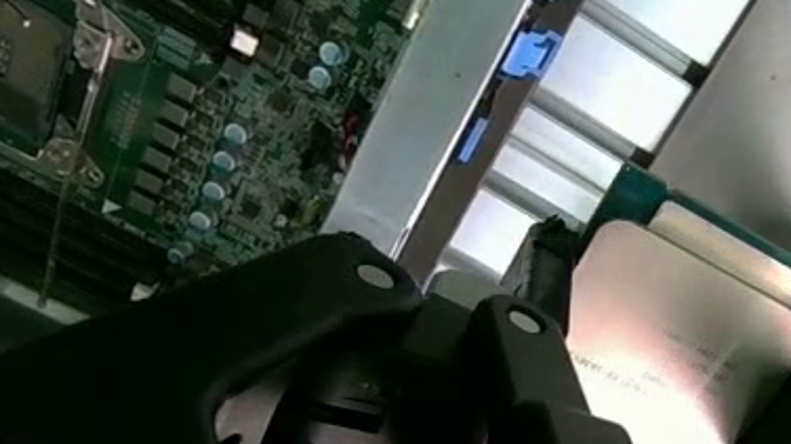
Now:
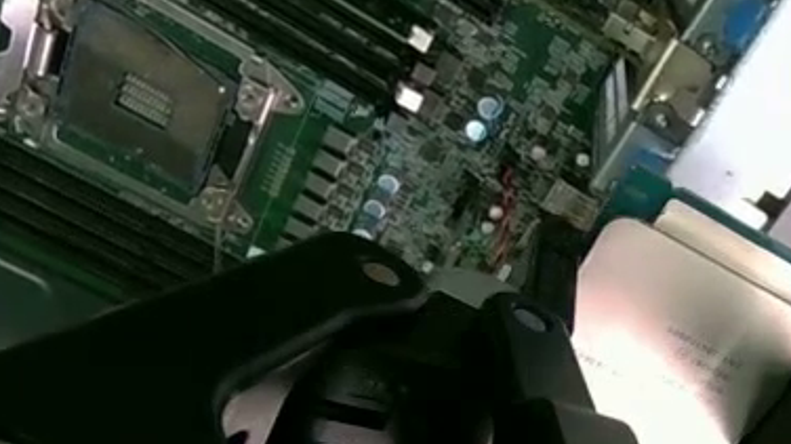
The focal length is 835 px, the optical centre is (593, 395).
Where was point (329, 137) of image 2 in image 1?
[173, 86]
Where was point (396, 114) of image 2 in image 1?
[233, 59]
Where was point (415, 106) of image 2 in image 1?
[250, 49]
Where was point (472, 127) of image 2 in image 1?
[314, 73]
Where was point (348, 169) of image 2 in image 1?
[196, 119]
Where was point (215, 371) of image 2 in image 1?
on the gripper
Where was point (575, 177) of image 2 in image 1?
hidden
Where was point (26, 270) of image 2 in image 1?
out of view
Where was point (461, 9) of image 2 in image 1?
out of view
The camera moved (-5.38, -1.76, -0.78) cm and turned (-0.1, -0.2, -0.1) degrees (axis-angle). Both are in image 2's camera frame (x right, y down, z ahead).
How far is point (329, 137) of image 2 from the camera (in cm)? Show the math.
Match in image 1: (173, 86)
Lens distortion: small
Corrected for the turn = (173, 86) rotated by (0.1, 0.2, 0.1) degrees = (177, 84)
Disparity in x = 177 - 329 = -152 px
Pixels from centre = 177 - 593 = -416 px
Depth = (focal length × move right - pixels from centre × move ahead) / disparity = (835 × (-5.38) - (-416) × (-0.78)) / (-152) = (-4492.3 - 324.48) / (-152) = -4816.78 / (-152) = 31.7 cm
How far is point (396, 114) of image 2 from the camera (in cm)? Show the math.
Match in image 1: (233, 59)
Lens distortion: small
Corrected for the turn = (233, 59) rotated by (0.1, 0.2, 0.1) degrees = (237, 57)
Disparity in x = 237 - 396 = -159 px
Pixels from centre = 237 - 593 = -356 px
Depth = (focal length × move right - pixels from centre × move ahead) / disparity = (835 × (-5.38) - (-356) × (-0.78)) / (-159) = (-4492.3 - 277.68) / (-159) = -4769.98 / (-159) = 30.0 cm
